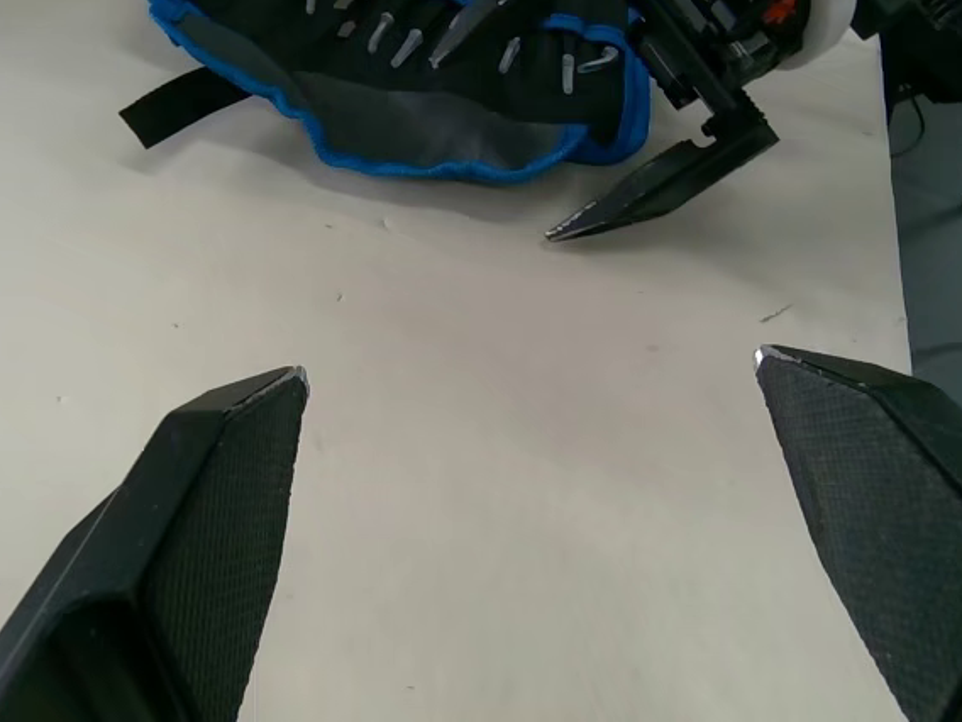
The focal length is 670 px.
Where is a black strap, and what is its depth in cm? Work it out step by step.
Pixel: (200, 94)
Endpoints: (172, 80), (194, 122)
Apparent span = √((194 − 172)² + (122 − 80)²) = 47 px
Actual span ≈ 1.7 cm
Depth = focal length × actual span / apparent span = 670 × 1.7 / 47 = 24.2 cm
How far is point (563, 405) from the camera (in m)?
0.184
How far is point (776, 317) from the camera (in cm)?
21.8
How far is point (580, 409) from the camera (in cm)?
18.4
